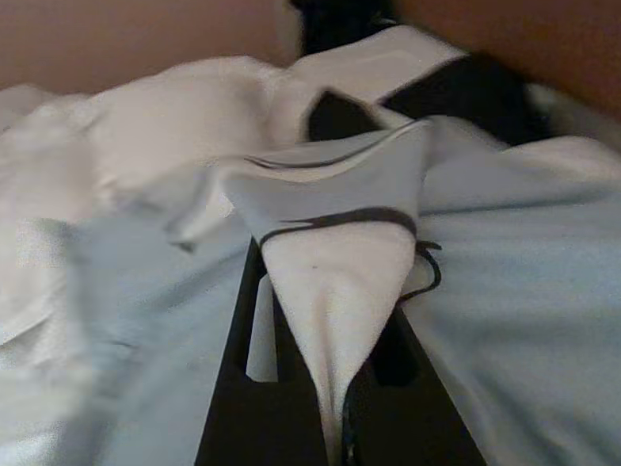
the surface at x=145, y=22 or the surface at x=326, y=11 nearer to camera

The surface at x=326, y=11

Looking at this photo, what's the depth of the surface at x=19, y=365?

800 mm

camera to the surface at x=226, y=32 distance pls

2037 mm

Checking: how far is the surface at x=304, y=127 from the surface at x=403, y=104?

215 mm

